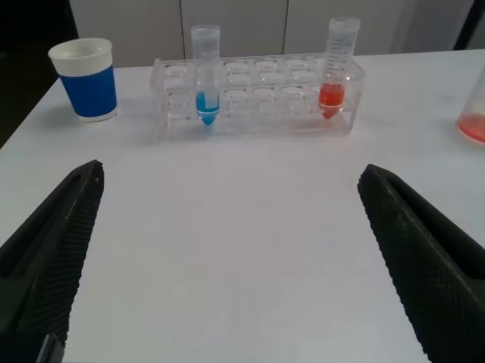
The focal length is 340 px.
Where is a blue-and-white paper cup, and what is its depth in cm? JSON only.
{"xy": [82, 58], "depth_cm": 39.5}
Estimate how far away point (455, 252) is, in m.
0.08
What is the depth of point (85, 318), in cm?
24.2
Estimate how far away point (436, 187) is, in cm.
32.7
